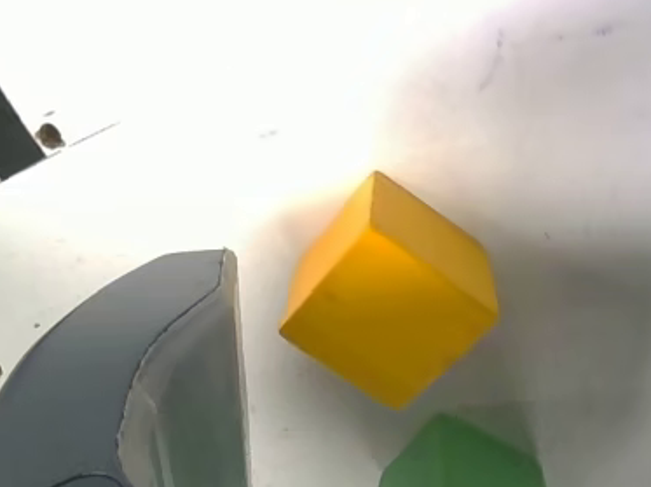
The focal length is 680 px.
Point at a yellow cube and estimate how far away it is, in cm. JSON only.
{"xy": [393, 292], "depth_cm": 16.6}
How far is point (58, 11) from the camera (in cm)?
18.9
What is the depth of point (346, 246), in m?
0.167
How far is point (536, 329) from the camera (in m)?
0.208
